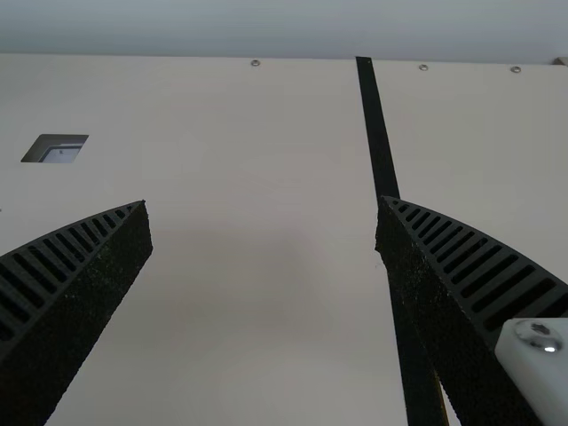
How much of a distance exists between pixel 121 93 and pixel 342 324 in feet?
1.406

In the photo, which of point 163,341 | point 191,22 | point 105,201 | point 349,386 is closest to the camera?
point 349,386

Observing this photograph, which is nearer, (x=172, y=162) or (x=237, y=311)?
(x=237, y=311)

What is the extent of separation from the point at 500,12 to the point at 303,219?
47.9 cm

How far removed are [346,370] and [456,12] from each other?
551 millimetres

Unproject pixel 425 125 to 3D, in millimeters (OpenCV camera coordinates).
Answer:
(177, -110, 438)

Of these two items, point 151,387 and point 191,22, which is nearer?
point 151,387

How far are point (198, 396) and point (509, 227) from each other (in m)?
0.318

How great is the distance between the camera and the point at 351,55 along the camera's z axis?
1.913ft

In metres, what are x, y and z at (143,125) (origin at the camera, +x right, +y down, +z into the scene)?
(-0.179, -0.110, 0.439)

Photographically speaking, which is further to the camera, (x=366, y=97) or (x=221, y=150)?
(x=366, y=97)

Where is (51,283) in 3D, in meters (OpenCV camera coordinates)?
(-0.053, 0.016, 0.079)

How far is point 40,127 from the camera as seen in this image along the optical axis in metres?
0.439

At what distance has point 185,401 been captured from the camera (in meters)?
0.243

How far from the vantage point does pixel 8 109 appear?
1.515 ft

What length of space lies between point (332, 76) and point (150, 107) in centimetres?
25.9

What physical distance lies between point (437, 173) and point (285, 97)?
0.224m

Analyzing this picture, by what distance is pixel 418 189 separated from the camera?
1.210 feet

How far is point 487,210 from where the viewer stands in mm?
351

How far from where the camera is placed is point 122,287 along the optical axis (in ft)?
0.340

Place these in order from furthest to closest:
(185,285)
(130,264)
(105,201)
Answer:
(105,201)
(185,285)
(130,264)

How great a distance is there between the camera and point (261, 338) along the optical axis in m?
0.271

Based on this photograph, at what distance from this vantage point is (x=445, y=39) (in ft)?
1.834
